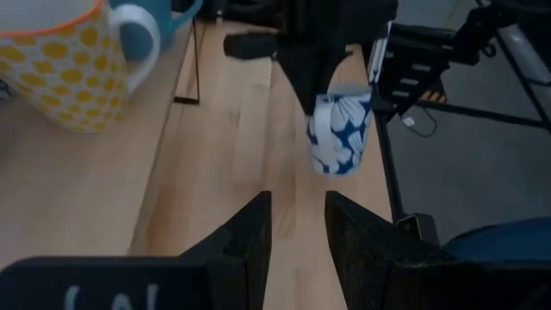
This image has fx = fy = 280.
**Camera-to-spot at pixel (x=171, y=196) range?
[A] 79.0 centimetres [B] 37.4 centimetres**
B

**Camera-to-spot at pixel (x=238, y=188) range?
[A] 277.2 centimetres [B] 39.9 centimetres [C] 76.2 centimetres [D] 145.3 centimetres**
B

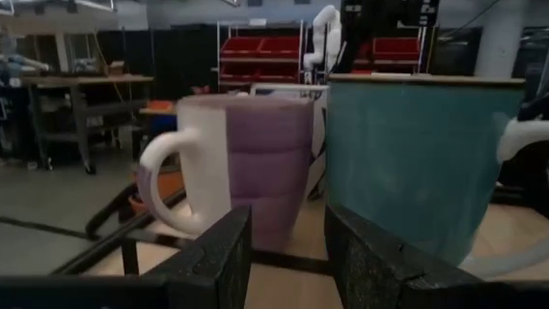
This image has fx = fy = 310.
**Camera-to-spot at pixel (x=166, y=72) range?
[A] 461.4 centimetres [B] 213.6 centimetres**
A

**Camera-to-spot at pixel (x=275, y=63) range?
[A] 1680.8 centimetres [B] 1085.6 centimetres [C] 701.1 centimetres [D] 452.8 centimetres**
D

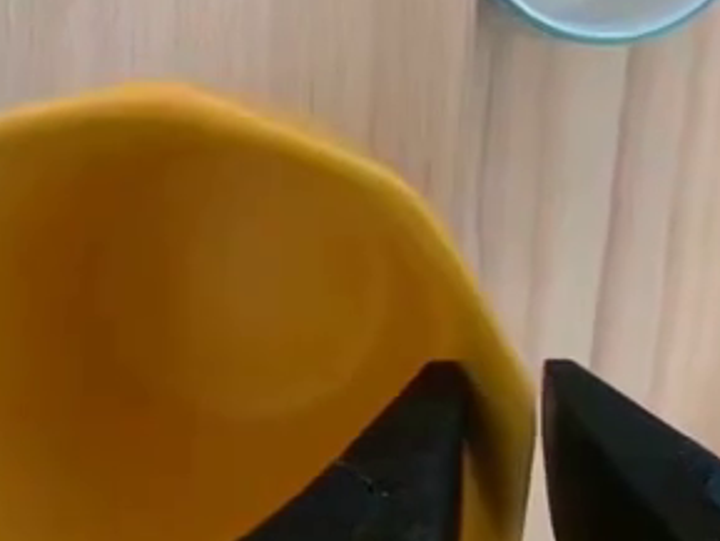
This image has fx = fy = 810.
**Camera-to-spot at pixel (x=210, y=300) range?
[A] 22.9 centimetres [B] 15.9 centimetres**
B

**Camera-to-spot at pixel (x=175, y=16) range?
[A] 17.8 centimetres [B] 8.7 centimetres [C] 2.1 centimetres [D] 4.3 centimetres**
A

